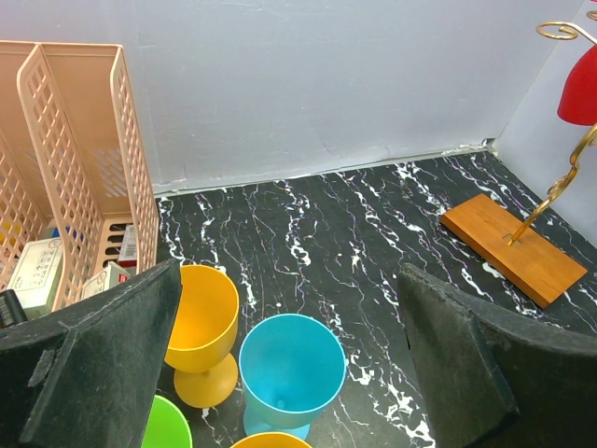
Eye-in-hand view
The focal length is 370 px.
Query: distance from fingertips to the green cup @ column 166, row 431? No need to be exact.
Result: about 202 mm
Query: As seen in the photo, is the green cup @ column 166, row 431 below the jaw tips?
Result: yes
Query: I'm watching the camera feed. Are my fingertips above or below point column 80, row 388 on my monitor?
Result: above
